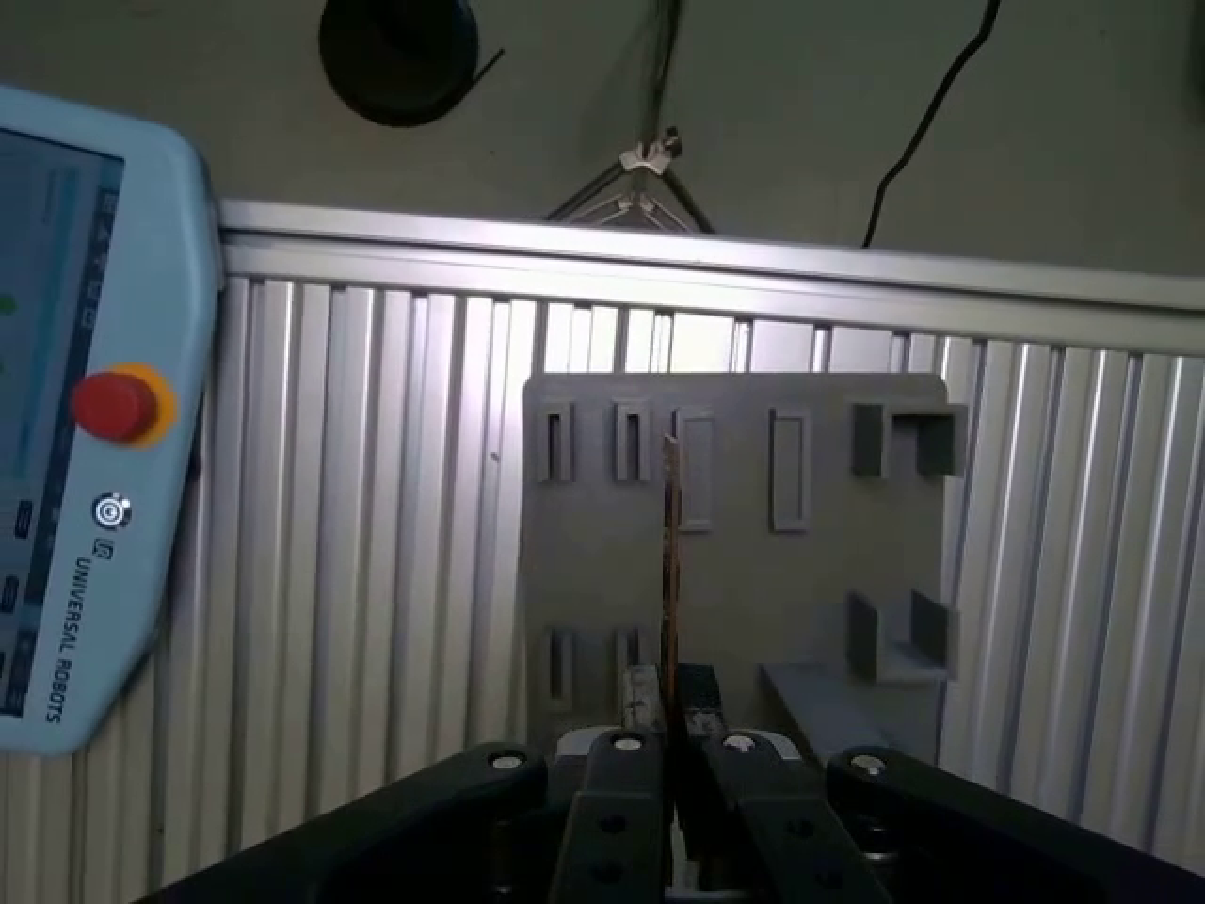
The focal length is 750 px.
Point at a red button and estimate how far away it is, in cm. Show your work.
Location: (115, 405)
Edge pixels: (114, 373), (114, 441)
Size in pixels = 441 - 373 = 68 px
Actual size ≈ 2.8 cm
Depth = focal length * actual size / size in pixels = 750 * 2.8 / 68 = 30.9 cm
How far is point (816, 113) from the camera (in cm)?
115.3
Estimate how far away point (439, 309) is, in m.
0.361
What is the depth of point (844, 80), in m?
1.150
